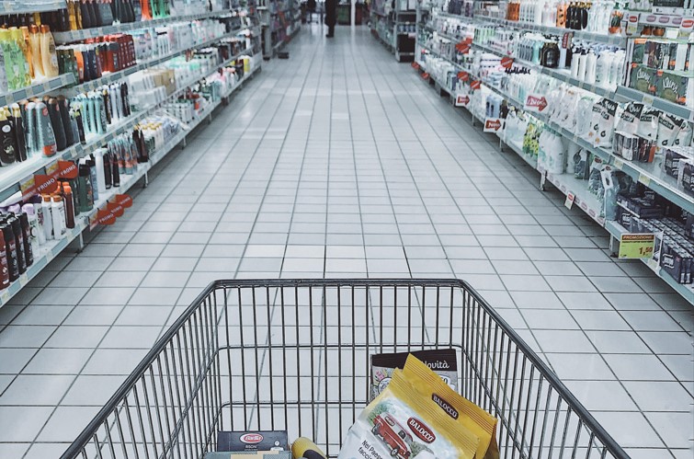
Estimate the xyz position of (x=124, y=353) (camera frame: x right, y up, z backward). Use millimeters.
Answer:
(-1111, -620, -3309)

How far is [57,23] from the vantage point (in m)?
4.73

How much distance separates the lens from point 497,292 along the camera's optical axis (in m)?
4.05

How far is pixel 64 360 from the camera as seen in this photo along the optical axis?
325 centimetres

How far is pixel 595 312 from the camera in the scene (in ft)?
12.5

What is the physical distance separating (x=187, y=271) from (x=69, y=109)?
1.54 m

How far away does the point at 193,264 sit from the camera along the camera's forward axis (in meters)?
4.45

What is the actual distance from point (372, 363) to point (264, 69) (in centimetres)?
1474

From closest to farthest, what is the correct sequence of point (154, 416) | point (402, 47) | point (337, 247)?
1. point (154, 416)
2. point (337, 247)
3. point (402, 47)

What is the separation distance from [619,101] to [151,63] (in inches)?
172

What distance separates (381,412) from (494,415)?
0.63 metres

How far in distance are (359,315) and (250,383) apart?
0.87m

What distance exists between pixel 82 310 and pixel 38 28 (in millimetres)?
1933

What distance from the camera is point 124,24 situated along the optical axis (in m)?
5.75

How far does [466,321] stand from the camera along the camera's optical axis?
1974 mm

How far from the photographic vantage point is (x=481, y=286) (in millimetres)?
4129

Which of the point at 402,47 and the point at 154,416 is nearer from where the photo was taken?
the point at 154,416

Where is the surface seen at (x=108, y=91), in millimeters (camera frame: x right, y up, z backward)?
(-2055, 1186, -5699)

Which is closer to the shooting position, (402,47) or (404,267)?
(404,267)

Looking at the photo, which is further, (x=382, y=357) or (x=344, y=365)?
(x=344, y=365)

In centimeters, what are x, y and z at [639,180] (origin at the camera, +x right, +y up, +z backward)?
(183, 30, -415)

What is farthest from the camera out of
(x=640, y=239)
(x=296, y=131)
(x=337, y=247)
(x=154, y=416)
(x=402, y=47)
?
(x=402, y=47)

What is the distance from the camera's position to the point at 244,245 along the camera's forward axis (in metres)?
4.81
